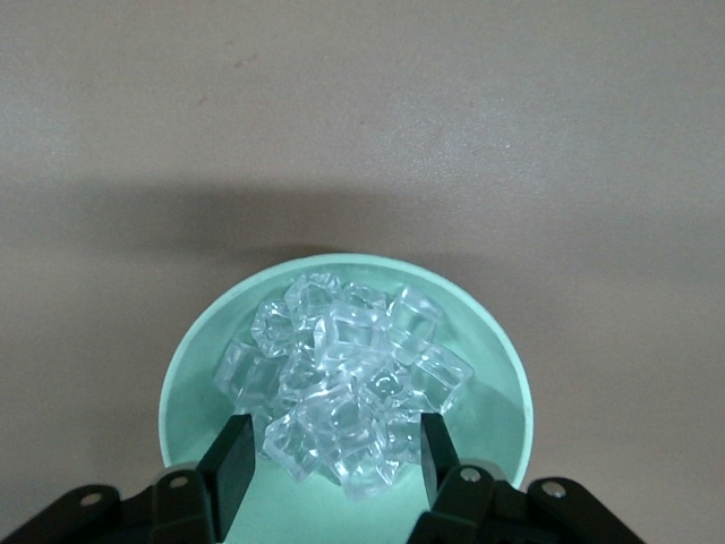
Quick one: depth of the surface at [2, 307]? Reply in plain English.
202 mm from the camera.

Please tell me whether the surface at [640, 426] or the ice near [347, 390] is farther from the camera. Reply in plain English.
Probably the surface at [640, 426].

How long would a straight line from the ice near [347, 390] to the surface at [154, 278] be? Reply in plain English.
That's roughly 101 mm.

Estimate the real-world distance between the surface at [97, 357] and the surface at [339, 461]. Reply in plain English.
approx 125 mm

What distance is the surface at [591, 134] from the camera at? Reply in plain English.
That's 188 mm.

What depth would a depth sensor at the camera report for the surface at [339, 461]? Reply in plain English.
Estimated at 193 mm.

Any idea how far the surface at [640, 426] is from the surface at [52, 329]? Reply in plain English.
About 290 mm.

